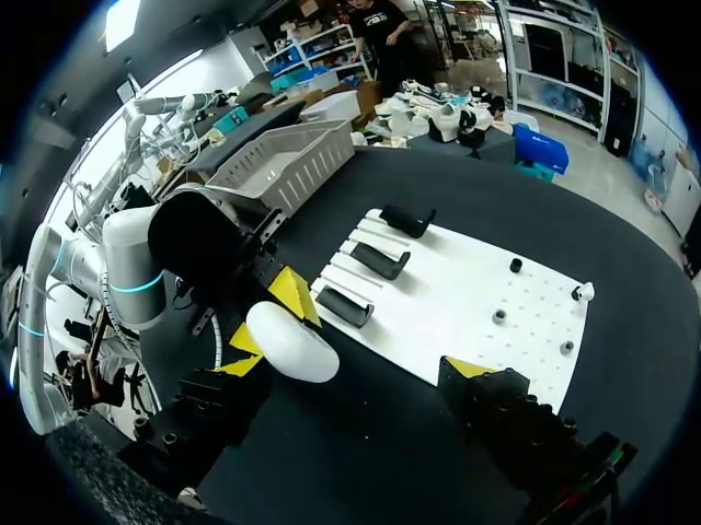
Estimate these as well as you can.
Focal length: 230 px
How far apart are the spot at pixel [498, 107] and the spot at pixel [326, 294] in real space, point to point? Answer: 125.4 centimetres
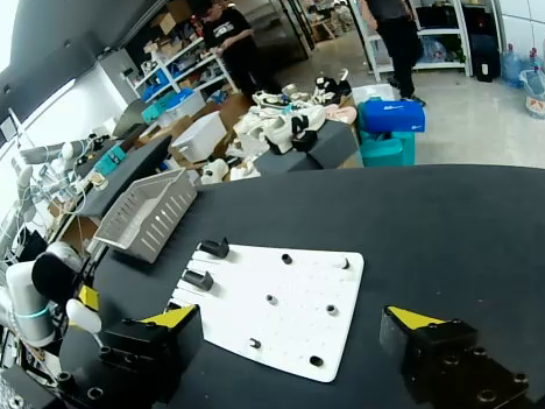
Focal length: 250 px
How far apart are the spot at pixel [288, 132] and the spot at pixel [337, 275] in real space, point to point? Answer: 62.4 centimetres
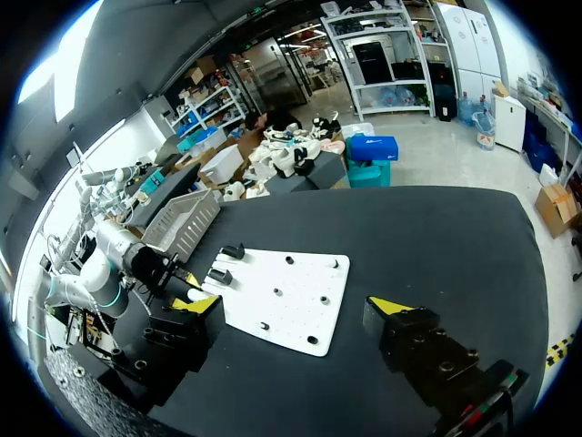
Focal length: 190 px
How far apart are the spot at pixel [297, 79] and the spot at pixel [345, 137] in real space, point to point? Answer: 431.8 centimetres
